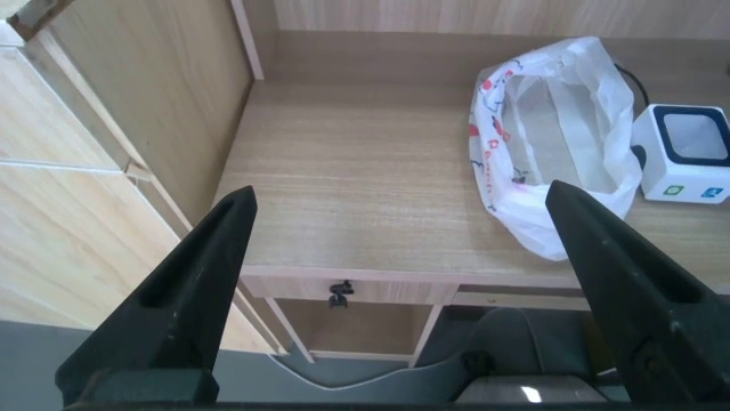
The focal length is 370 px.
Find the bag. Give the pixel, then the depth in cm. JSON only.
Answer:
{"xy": [560, 136], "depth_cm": 54.5}

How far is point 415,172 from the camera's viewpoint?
1.671 feet

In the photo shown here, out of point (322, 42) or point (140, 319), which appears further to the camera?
point (322, 42)

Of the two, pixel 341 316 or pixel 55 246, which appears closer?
pixel 55 246

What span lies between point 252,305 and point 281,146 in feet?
1.182

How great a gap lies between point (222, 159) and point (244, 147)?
4.1 centimetres

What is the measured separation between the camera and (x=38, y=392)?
1.048m

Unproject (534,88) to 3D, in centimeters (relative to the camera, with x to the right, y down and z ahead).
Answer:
(26.4, -19.8, 59.3)

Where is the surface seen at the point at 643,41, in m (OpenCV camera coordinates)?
(0.504, -0.315, 0.684)

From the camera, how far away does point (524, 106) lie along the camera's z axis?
57.6 cm

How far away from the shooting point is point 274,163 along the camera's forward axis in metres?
0.515

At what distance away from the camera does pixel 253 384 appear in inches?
40.34

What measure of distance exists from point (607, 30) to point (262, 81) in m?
0.616

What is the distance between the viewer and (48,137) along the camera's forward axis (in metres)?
0.331

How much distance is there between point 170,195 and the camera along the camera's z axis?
0.432 meters

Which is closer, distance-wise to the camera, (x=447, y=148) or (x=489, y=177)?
(x=489, y=177)

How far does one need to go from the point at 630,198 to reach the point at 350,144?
0.341 metres

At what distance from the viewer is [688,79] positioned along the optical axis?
0.627m
